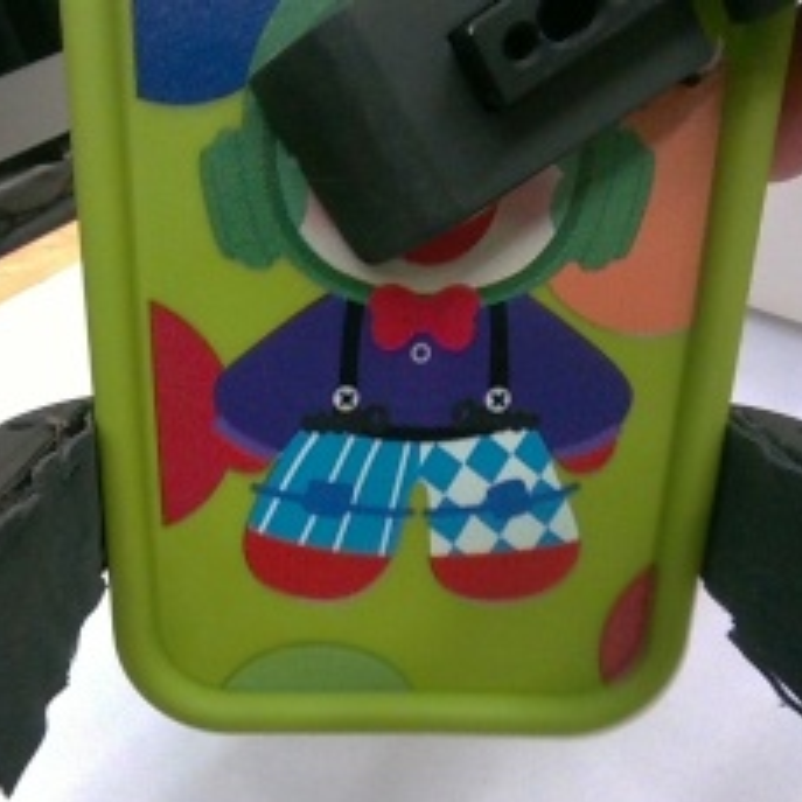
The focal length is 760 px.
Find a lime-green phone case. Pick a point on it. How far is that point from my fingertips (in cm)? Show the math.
Where the fingertips would meet: pixel (397, 472), depth ~ 11.4 cm
Lime-green phone case: pixel (411, 436), depth ~ 8.5 cm
Ahead = object depth - fingertip depth = 8.5 - 11.4 = -2.9 cm
Right of the fingertips ~ -0.1 cm
Down from the fingertips ~ -0.6 cm
Distance = sqrt(ahead**2 + right**2 + down**2) = sqrt((-2.9)**2 + (-0.1)**2 + (-0.6)**2) = 3.0 cm
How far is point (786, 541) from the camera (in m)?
0.076
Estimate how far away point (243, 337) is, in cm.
8.3
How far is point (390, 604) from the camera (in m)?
0.091
